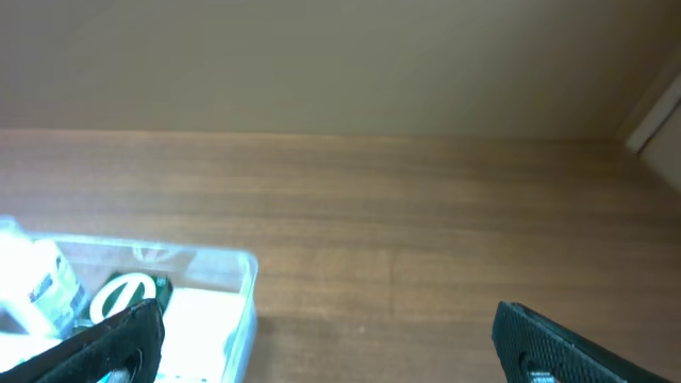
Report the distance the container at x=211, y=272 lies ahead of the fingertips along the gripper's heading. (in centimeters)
Looks like 20.3 centimeters.
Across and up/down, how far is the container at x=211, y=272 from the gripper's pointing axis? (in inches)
Move the gripper 5.0 inches left and 5.7 inches down.
